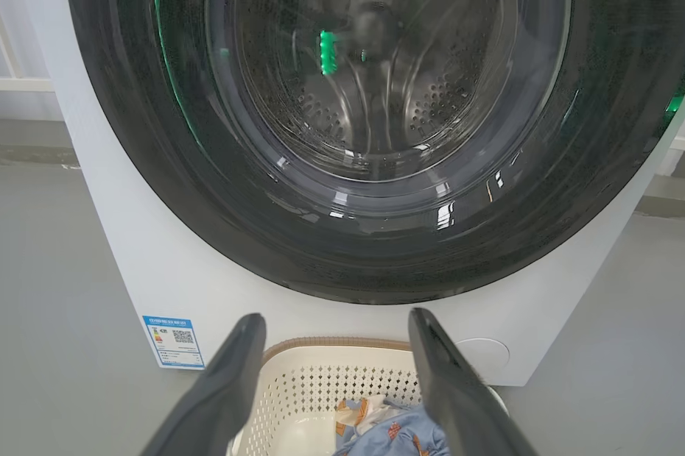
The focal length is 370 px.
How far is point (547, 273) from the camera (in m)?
0.435
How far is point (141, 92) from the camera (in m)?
0.297
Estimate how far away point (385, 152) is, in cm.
39.3
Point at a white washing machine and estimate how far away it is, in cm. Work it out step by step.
Position in the image: (363, 159)
Edges: (90, 192), (641, 192)
Span in pixels = 641 - 90 = 551 px
Physical span ≈ 57.7 cm
Distance from the camera = focal length × physical span / span in pixels = 370 × 57.7 / 551 = 38.7 cm
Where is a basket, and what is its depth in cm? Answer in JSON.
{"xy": [320, 370], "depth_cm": 50.0}
